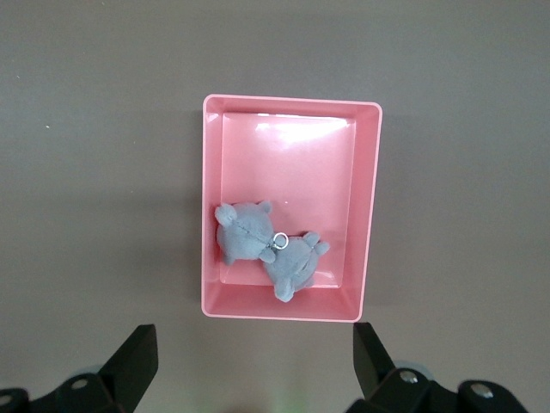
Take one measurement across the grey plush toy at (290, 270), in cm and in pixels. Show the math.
Real size ≈ 10.3 cm
Opposite edges: (274, 287), (318, 242)
Size in the image = √((318 - 274)² + (287 - 242)²) = 63 px
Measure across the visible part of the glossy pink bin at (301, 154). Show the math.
Real size ≈ 32.2 cm
Opposite edges: (284, 318), (293, 98)
Size in the image = √((293 - 284)² + (318 - 98)²) = 220 px
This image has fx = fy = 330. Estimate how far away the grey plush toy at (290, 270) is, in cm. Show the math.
Distance = focal length · real size / size in the image = 330 · 10.3 / 63 = 54.0 cm
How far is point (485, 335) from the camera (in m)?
0.61
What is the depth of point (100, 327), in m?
0.61
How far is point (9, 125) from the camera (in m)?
0.54
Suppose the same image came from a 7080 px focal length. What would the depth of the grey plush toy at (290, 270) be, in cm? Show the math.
Distance = focal length · real size / size in the image = 7080 · 10.3 / 63 = 1157.5 cm
